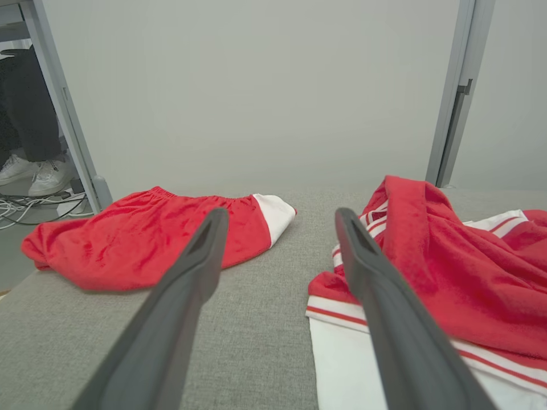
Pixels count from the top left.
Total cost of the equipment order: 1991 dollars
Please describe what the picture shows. The picture shows two dark gripper fingers above a grey fabric-like surface on which two red and white cloth items lie, with a pale panel behind them and a person's legs and white shoes at the left edge.
Could you work out the distance between point (355, 95) and the slanting grey metal leg seen at (61, 102), in cm? 81.1 cm.
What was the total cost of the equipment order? The total cost of the equipment order was 1991 dollars.
So which is further, point (27, 247) or point (185, 89)? Point (185, 89).
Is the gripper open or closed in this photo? Open
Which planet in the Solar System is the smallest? Mercury
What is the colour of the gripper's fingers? Dark grey
Let me know the depth of the slanting grey metal leg seen at (61, 102). Report lengths in cm. 80.2 cm.
